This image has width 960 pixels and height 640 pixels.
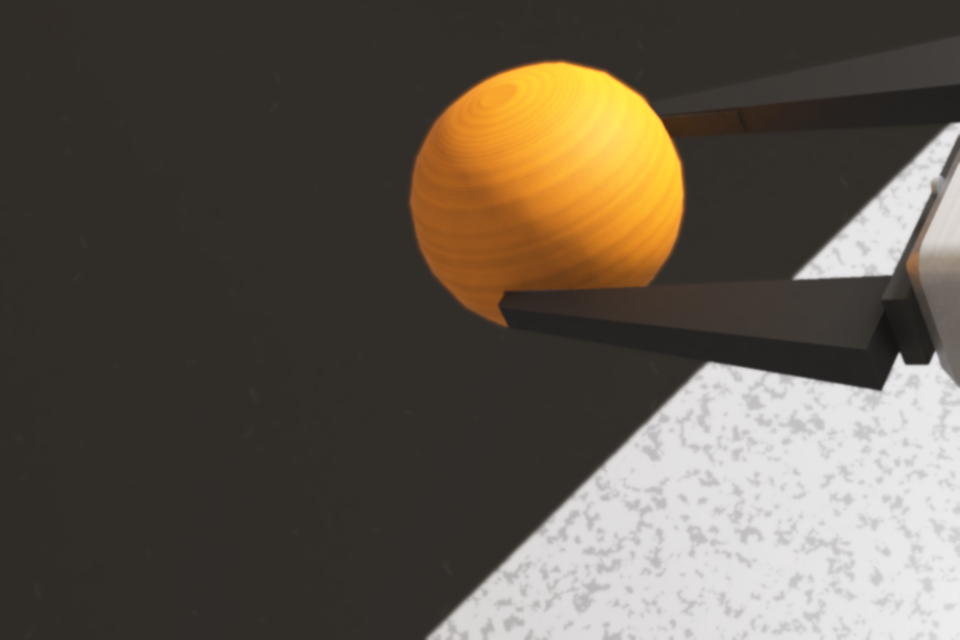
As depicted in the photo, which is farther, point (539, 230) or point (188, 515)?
point (188, 515)

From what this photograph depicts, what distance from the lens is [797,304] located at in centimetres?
42.0

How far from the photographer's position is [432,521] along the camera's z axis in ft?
6.20

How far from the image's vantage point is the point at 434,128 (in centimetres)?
49.0

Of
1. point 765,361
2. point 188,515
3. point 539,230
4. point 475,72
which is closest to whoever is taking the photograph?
point 765,361

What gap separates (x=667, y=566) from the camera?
2.758 ft

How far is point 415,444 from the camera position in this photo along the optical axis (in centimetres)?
193.6

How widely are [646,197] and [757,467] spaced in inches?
15.97

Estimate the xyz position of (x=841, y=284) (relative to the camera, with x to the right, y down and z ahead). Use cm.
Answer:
(7.6, -0.7, 41.9)

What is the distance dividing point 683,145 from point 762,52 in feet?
0.47

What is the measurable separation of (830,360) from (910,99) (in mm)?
91

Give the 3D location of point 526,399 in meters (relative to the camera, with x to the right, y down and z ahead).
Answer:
(0.045, 0.077, 1.942)

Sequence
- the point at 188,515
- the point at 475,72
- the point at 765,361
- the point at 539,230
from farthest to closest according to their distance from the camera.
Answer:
the point at 475,72
the point at 188,515
the point at 539,230
the point at 765,361

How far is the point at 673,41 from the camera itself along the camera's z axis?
2.14m

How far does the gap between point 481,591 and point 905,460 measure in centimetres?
18.9

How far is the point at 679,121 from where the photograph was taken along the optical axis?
1.658ft

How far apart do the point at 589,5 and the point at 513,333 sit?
1.372 ft

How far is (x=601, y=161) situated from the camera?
1.525 feet

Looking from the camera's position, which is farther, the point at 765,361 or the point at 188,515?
the point at 188,515

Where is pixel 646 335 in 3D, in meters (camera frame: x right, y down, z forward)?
(0.037, 0.003, 0.441)

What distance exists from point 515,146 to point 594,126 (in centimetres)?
1.9

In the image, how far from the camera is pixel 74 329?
206.7 cm
